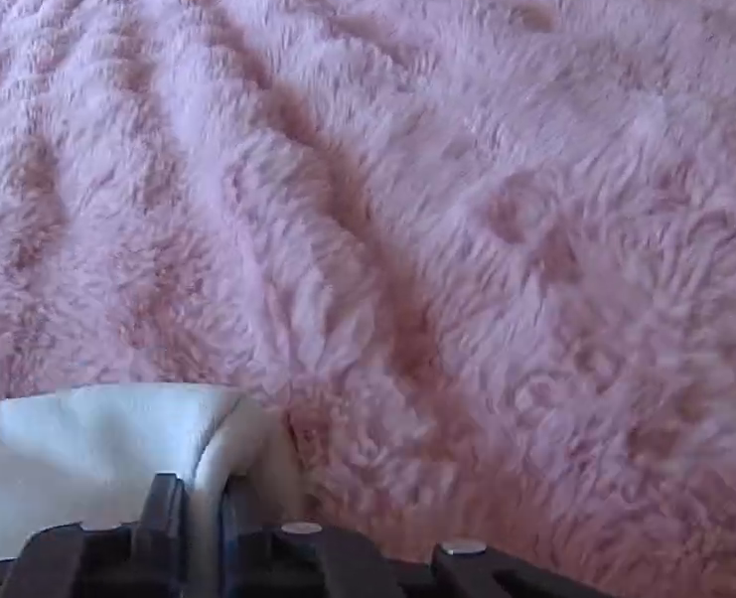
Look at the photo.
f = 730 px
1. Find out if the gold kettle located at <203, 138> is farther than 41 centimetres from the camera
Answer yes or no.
I can't tell, because I don't see any gold kettle.
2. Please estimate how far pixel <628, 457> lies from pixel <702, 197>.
About 8.7 centimetres
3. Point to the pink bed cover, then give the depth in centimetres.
<298, 101>, 31.5 centimetres
